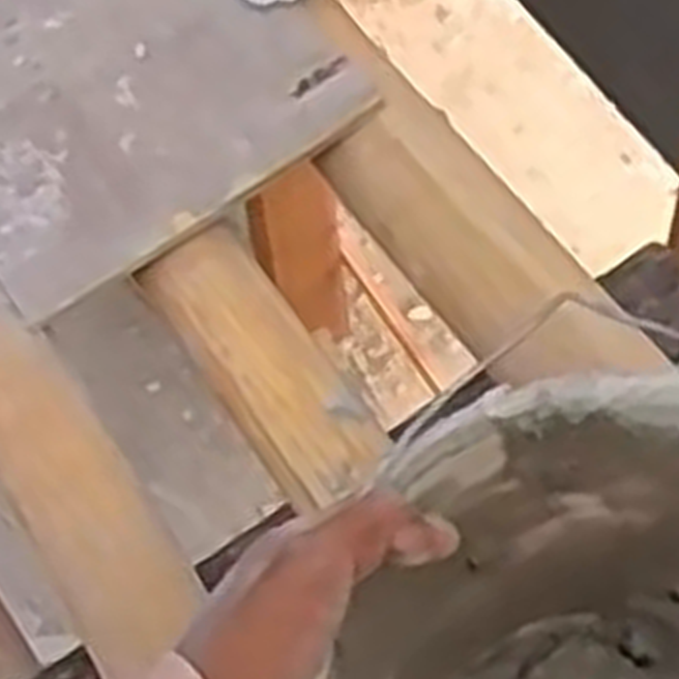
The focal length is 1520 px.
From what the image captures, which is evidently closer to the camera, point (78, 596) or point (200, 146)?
point (78, 596)

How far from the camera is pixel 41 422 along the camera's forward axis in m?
0.723

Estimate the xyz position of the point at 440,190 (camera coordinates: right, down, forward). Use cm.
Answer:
(5.0, -7.4, 74.9)

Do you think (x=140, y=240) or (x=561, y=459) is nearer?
(x=561, y=459)

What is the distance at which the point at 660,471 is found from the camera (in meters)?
0.570

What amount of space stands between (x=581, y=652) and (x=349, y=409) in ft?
0.544

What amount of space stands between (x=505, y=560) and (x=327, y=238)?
1410 millimetres

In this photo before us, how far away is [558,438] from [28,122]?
1.239 feet

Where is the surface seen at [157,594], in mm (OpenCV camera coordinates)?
(-79, 110, 676)

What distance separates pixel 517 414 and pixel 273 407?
209 mm

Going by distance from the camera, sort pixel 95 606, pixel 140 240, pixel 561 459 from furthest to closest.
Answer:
pixel 140 240, pixel 95 606, pixel 561 459

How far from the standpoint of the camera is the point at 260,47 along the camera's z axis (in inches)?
31.74

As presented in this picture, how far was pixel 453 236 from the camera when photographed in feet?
2.428

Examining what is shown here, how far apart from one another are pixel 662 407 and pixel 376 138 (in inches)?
10.75

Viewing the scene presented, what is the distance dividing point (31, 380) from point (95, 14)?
0.216 metres

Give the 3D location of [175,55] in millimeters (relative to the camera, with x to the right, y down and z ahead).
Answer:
(-89, -153, 810)

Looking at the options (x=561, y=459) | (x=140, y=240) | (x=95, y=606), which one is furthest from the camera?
(x=140, y=240)

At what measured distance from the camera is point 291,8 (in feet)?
2.667

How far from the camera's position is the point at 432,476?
0.540 meters

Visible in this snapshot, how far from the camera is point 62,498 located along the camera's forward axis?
71.6cm

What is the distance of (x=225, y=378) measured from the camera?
746 mm

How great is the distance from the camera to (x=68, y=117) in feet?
2.612

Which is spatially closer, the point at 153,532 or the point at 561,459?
the point at 561,459
